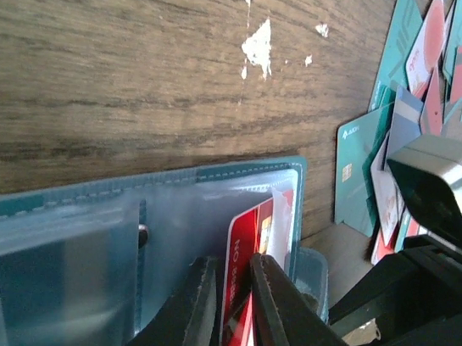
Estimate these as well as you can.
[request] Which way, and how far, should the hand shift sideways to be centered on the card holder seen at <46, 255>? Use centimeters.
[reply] Left by 3.4 centimeters.
